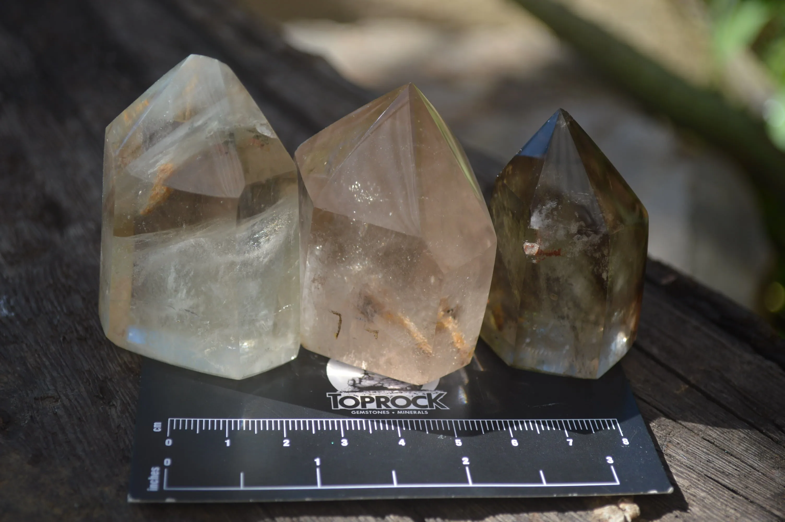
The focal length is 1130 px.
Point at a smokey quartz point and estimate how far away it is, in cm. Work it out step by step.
Location: (200, 227)
Opposite edges: (184, 62), (214, 373)
Apparent size = sqrt((214 - 184)^2 + (373 - 62)^2) = 312 px
Actual size: about 5.6 cm
Depth = focal length * actual size / apparent size = 1130 * 5.6 / 312 = 20.3 cm
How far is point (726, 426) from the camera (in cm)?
21.4
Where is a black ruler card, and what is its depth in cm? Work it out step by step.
Location: (387, 435)
Opposite edges: (136, 435), (650, 439)
Apparent size = sqrt((650 - 136)^2 + (439 - 435)^2) = 514 px
Actual size: about 9.2 cm
Depth = focal length * actual size / apparent size = 1130 * 9.2 / 514 = 20.2 cm
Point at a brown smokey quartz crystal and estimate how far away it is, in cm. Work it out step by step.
Location: (393, 242)
Opposite edges: (381, 98), (405, 381)
Apparent size = sqrt((405 - 381)^2 + (381 - 98)^2) = 284 px
Actual size: about 5.1 cm
Depth = focal length * actual size / apparent size = 1130 * 5.1 / 284 = 20.3 cm
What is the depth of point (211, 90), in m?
0.203
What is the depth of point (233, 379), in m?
0.211
